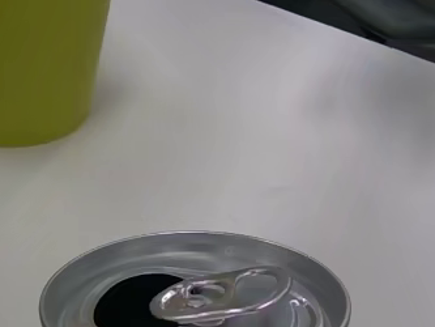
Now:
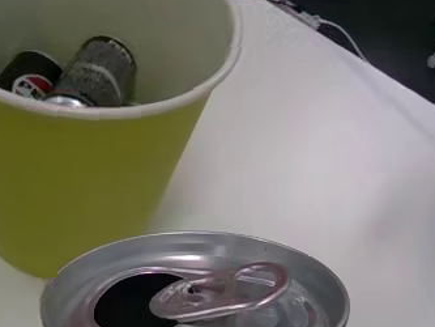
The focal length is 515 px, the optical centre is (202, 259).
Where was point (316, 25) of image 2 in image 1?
hidden
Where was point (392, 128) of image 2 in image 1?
[301, 41]
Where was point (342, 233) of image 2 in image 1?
[282, 106]
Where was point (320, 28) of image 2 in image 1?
hidden
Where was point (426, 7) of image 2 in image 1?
hidden
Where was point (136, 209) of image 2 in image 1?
[80, 13]
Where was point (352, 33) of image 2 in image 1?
hidden
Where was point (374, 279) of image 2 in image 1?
[323, 134]
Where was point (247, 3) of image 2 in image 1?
out of view
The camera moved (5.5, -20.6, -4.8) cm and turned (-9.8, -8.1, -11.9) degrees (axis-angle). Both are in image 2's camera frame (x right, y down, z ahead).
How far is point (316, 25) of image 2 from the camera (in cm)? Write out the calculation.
Same point in image 1: hidden, so can't triangulate
Estimated depth ~ 223.9 cm
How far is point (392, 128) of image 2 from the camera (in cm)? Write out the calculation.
Same point in image 1: (301, 41)
Lens distortion: small
Without the rotation = (301, 41) rotated by (9.8, 8.1, 11.9) degrees = (452, -47)
Disparity in y = -47 - 128 = -175 px
Pixels from centre = -47 - 259 = -306 px
Depth = (focal length * move down - pixels from centre * move ahead) / disparity = (515 * (-20.6) - (-306) * (-4.8)) / (-175) = (-10609 - 1468.8) / (-175) = -12077.8 / (-175) = 69.0 cm
